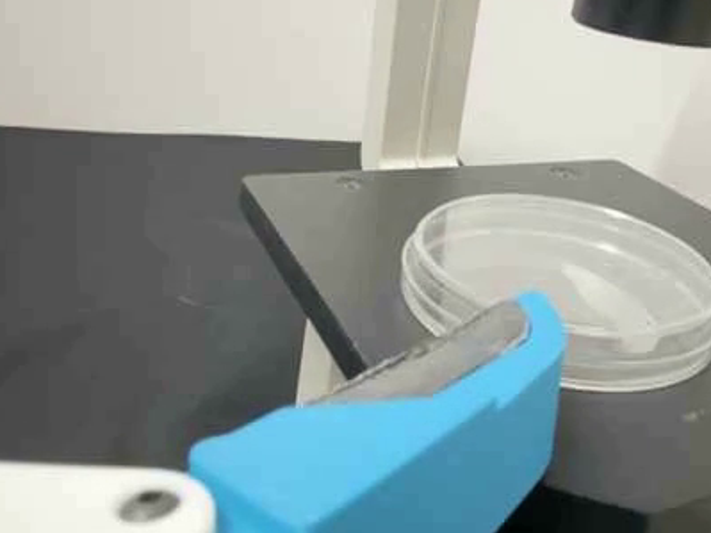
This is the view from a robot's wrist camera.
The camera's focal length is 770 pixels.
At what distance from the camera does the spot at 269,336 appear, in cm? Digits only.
58.1
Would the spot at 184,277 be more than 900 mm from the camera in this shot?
No.
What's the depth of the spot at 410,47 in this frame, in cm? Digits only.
41.3
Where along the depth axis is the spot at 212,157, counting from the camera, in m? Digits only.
0.860
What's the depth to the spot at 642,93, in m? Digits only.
0.503
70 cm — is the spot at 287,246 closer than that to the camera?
Yes.
